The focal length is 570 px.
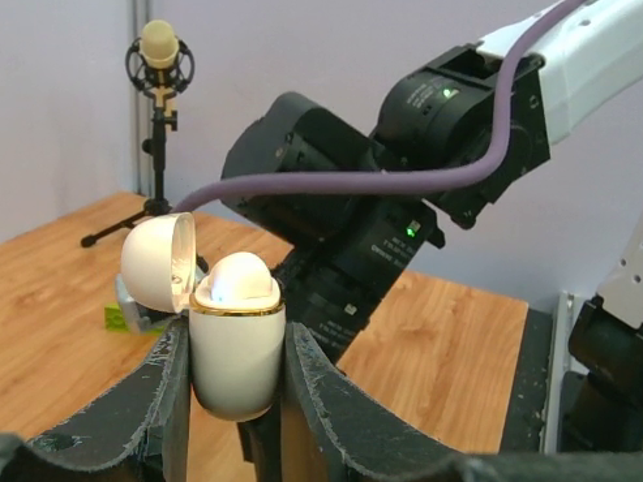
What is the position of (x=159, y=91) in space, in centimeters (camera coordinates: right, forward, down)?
(-22.5, 76.9, -20.8)

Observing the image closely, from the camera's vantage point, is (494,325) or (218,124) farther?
(218,124)

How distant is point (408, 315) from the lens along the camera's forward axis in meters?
0.739

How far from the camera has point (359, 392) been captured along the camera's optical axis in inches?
3.89

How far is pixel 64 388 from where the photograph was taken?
1.723 ft

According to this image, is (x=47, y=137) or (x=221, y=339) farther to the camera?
(x=47, y=137)

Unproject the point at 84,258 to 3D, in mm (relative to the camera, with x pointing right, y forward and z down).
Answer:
(-337, 764, 24)

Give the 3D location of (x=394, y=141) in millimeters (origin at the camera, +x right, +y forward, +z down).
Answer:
(40, 328, -56)

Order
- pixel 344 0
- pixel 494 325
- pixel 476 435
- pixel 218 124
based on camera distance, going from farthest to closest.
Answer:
1. pixel 218 124
2. pixel 344 0
3. pixel 494 325
4. pixel 476 435

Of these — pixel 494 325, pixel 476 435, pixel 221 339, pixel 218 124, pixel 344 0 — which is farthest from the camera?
pixel 218 124

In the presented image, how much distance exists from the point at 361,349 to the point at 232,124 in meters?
0.470

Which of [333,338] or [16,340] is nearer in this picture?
[333,338]

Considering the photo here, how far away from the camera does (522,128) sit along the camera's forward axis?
30.1 cm

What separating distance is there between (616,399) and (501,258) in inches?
14.17

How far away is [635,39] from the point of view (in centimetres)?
32.3

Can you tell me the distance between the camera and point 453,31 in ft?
2.555

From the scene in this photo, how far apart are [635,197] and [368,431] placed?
31.47 inches

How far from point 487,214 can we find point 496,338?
206mm

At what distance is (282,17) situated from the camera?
85.1 centimetres

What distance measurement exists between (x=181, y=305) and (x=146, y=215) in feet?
2.391

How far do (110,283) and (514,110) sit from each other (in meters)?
0.571

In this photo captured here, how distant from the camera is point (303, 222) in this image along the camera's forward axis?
0.936 ft

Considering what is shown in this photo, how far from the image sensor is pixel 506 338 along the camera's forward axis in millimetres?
723
